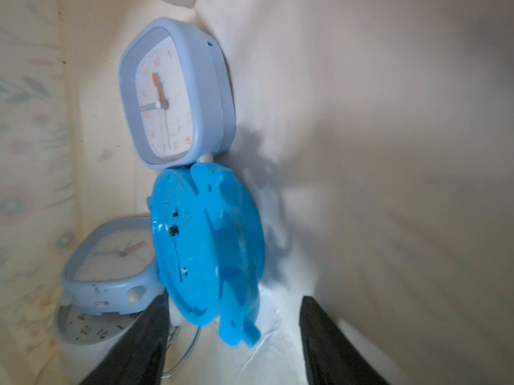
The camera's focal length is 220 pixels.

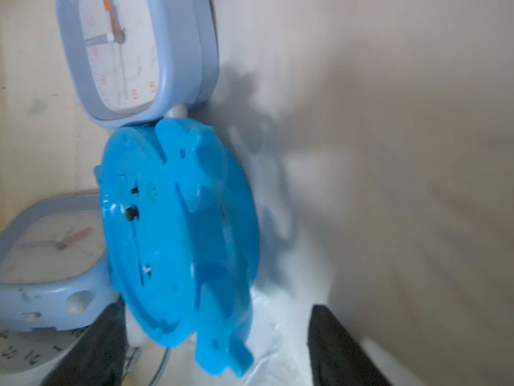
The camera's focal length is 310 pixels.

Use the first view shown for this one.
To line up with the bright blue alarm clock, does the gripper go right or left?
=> left
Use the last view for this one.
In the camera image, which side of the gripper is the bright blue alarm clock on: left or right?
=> left
